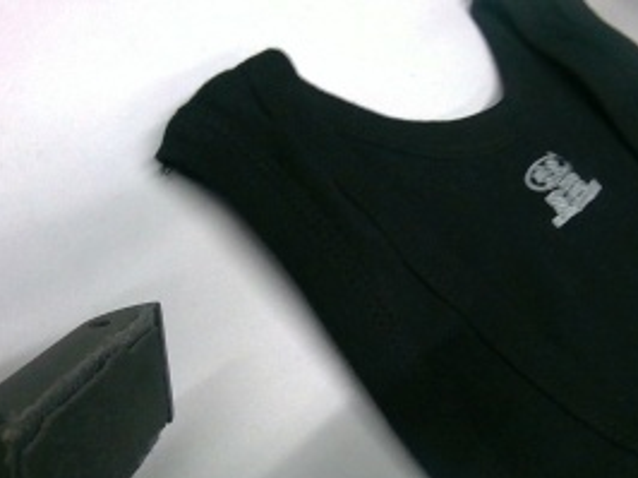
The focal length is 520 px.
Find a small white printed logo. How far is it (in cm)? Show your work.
Location: (552, 178)
Endpoints: (535, 162), (581, 208)
Span in pixels = √((581 - 535)² + (208 - 162)²) = 65 px
True span ≈ 2.3 cm
Depth = focal length · true span / span in pixels = 520 · 2.3 / 65 = 18.4 cm
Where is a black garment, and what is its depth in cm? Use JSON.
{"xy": [502, 318], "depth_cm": 14.9}
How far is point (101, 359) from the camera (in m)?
0.072
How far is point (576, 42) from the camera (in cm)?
23.0
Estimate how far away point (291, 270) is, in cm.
13.4
